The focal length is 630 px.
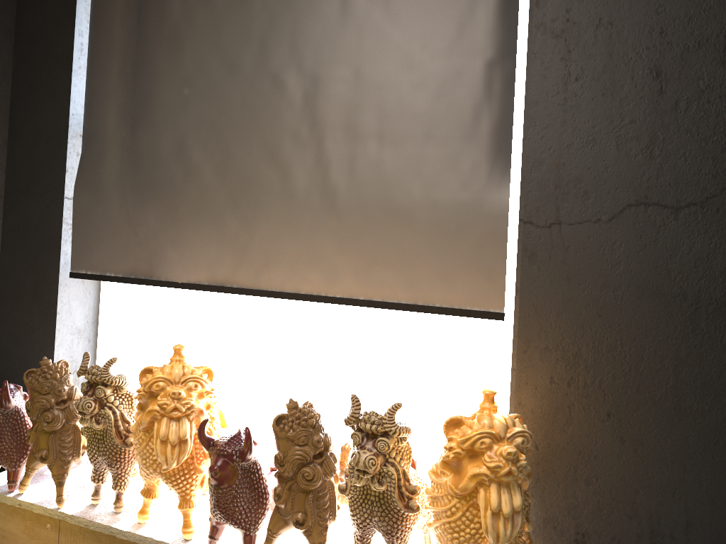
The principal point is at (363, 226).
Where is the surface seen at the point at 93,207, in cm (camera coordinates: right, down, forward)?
(-134, -9, 312)

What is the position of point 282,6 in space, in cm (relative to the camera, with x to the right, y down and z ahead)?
(-35, -97, 276)

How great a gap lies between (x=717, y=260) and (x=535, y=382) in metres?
0.67

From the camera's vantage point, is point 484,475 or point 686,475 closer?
point 484,475

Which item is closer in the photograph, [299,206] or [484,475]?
[484,475]

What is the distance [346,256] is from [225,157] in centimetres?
74

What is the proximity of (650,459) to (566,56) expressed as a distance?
131cm

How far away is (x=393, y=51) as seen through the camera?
255 cm

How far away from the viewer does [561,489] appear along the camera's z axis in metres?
2.03

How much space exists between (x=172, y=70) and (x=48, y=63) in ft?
2.74

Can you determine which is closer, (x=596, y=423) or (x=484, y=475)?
(x=484, y=475)

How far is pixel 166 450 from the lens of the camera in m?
2.03

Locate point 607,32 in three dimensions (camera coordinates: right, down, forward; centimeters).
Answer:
(79, -63, 203)

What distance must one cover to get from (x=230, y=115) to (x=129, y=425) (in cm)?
137

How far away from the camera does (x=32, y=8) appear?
334 cm

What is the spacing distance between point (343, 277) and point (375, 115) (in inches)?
26.7

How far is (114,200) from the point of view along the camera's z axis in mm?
3059

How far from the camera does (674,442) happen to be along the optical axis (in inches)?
75.2

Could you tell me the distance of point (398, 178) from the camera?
2.51m

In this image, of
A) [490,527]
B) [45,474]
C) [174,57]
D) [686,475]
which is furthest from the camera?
[174,57]

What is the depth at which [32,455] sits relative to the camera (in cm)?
236

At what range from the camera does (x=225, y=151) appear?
2831 millimetres

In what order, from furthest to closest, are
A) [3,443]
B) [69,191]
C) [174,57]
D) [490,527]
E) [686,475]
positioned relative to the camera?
[69,191] > [174,57] > [3,443] > [686,475] > [490,527]
